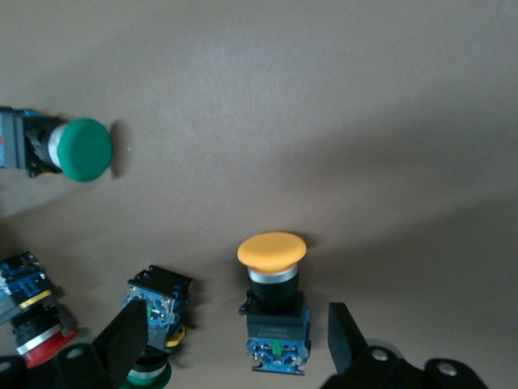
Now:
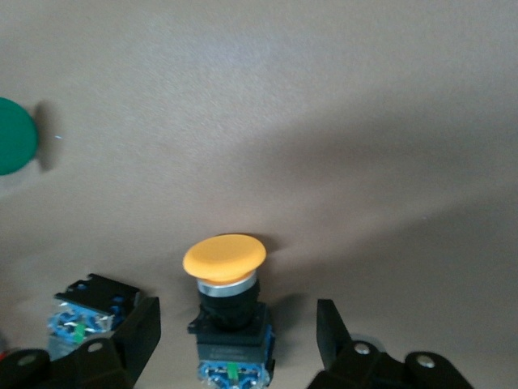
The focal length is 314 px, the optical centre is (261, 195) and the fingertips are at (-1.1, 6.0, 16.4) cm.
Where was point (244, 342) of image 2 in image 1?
[288, 322]
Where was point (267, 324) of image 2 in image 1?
[306, 309]
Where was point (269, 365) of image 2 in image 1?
[307, 344]
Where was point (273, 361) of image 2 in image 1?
[310, 342]
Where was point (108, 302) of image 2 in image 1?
[170, 288]
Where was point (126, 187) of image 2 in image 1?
[185, 191]
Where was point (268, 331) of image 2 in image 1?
[306, 316]
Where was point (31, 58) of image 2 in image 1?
[110, 85]
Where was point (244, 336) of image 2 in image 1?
[287, 317]
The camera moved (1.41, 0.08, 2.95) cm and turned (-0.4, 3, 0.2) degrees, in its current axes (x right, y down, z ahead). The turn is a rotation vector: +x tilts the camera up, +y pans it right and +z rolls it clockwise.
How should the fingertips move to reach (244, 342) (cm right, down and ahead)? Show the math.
Same point in image 1: (288, 322)
Lens distortion: small
Without the rotation = (288, 322) rotated by (0.4, -3, -0.2) degrees = (272, 319)
Disparity in x = 272 - 244 = 28 px
Pixels from centre = 272 - 261 = 11 px
Depth = (focal length × move right - pixels from centre × move ahead) / disparity = (314 × 1.41 - 11 × 2.95) / 28 = (442.74 - 32.45) / 28 = 410.29 / 28 = 14.7 cm
Right of the camera = (x - centre x) × depth / focal length = (244 - 261) × 14.7 / 314 = -0.8 cm
Down from the camera = (y - centre y) × depth / focal length = (342 - 195) × 14.7 / 314 = 6.9 cm
Offset = (right, down, depth) - fingertips = (-0.8, 6.9, 14.7) - (-1.1, 6.0, 16.4) = (0.3, 0.9, -1.7) cm
Between the fingers? yes
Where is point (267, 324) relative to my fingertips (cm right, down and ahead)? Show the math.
Same point in image 1: (306, 309)
Lens distortion: small
Without the rotation = (306, 309) rotated by (0.4, -3, -0.2) degrees = (290, 306)
Disparity in x = 290 - 267 = 23 px
Pixels from centre = 290 - 261 = 29 px
Depth = (focal length × move right - pixels from centre × move ahead) / disparity = (314 × 1.41 - 29 × 2.95) / 23 = (442.74 - 85.55) / 23 = 357.19 / 23 = 15.5 cm
Right of the camera = (x - centre x) × depth / focal length = (267 - 261) × 15.5 / 314 = 0.3 cm
Down from the camera = (y - centre y) × depth / focal length = (324 - 195) × 15.5 / 314 = 6.4 cm
Offset = (right, down, depth) - fingertips = (0.3, 6.4, 15.5) - (-1.1, 6.0, 16.4) = (1.4, 0.4, -0.9) cm
Between the fingers? yes
